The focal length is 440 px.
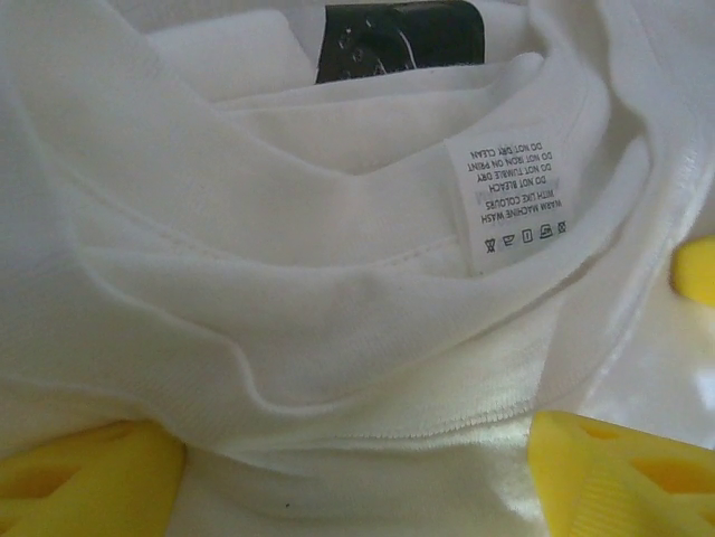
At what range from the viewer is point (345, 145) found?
105 mm

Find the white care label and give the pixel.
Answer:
(509, 201)

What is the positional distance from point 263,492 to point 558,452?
0.191 ft

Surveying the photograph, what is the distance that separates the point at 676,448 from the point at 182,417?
3.36 inches

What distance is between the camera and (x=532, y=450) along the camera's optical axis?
0.305 ft

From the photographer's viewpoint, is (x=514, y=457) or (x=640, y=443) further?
(x=514, y=457)

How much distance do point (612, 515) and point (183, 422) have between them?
72 mm

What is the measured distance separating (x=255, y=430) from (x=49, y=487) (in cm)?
3.4

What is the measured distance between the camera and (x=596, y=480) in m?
0.070

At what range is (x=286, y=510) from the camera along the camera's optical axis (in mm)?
90

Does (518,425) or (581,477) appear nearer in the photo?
(581,477)

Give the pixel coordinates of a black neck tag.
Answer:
[401, 34]

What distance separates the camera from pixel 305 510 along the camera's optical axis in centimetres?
9.0

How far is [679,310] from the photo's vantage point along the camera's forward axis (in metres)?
0.135

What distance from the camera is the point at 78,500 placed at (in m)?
0.062

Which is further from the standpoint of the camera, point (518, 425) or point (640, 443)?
point (518, 425)

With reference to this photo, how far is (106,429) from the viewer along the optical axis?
0.082m

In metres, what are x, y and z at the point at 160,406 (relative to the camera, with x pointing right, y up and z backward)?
(-0.034, -0.025, -0.079)

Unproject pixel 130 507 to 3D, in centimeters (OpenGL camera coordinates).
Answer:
(-3.8, -4.0, -7.4)
